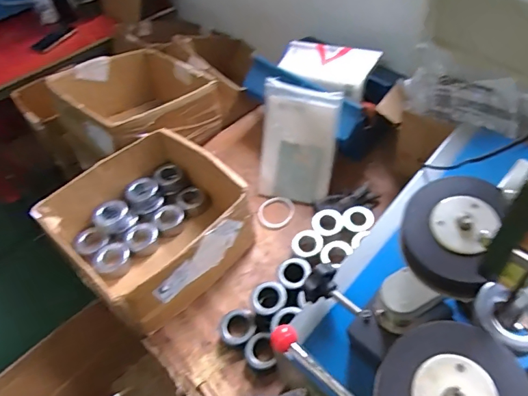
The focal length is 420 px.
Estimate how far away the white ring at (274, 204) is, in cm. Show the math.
Edge pixels: (256, 213), (294, 213)
Actual span ≈ 9.3 cm
Span in the image = 294 - 256 = 38 px
Distance = focal length × actual span / span in the image = 420 × 9.3 / 38 = 102.8 cm
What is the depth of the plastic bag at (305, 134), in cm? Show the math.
Edge pixels: (304, 88), (288, 200)
Actual span ≈ 27.5 cm
Span in the image = √((304 - 288)² + (200 - 88)²) = 113 px
Distance = focal length × actual span / span in the image = 420 × 27.5 / 113 = 102.2 cm
